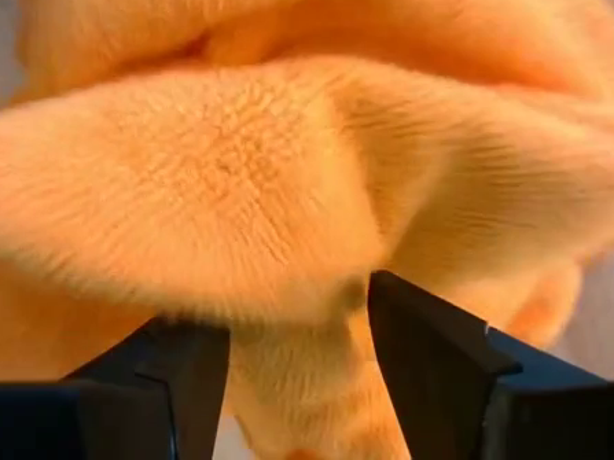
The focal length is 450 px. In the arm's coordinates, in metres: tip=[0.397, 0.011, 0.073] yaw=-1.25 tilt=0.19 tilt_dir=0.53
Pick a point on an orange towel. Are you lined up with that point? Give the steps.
Orange towel: at (287, 128)
Spot straight below the gripper: (301, 290)
Error right in the picture ≈ -0.004 m
Error up in the picture ≈ 0.038 m
Picture right, in the arm's axes = (cos(yaw), sin(yaw)) = (cos(-1.25), sin(-1.25)) = (0.315, -0.949)
Picture up, in the arm's axes = (-sin(yaw), cos(yaw)) = (0.949, 0.315)
Move = error right · picture right + error up · picture up = -0.004 · (0.315, -0.949) + 0.038 · (0.949, 0.315) = (0.035, 0.016) m
New position = tip + move = (0.397, 0.011) + (0.035, 0.016) = (0.432, 0.027) m
Distance to move = √(0.035² + 0.016²) = 0.038 m
Lined up (within 0.02 m)? 0.038 ≥ 0.02, so no
